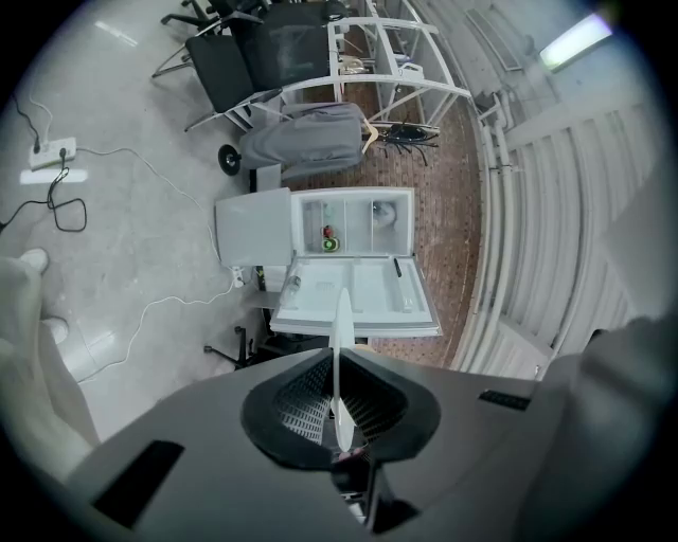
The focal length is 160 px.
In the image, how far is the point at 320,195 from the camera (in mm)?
1033

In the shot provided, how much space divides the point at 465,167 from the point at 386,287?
172.9 cm

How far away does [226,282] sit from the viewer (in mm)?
1244

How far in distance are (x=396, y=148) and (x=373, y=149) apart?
59.6 centimetres

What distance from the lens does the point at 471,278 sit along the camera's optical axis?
1.559 m

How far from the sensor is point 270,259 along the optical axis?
1081mm

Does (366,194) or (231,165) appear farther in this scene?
(231,165)

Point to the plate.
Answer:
[341,328]

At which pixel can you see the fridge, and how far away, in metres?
[345, 227], 1.442 metres

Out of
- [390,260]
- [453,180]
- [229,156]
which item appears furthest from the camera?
[453,180]

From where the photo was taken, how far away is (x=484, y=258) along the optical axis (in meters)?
1.347

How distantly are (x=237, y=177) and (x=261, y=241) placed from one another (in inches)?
35.20

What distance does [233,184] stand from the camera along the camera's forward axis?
1.262 metres

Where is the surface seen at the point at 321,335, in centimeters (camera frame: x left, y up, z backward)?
(7.4, -30.4, -72.9)

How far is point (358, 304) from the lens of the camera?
29.54 inches

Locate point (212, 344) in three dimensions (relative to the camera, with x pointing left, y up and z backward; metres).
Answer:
(0.998, -0.588, -1.026)

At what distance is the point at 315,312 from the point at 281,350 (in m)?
0.578

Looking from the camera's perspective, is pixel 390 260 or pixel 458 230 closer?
pixel 390 260

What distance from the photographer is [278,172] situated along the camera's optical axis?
146.8cm
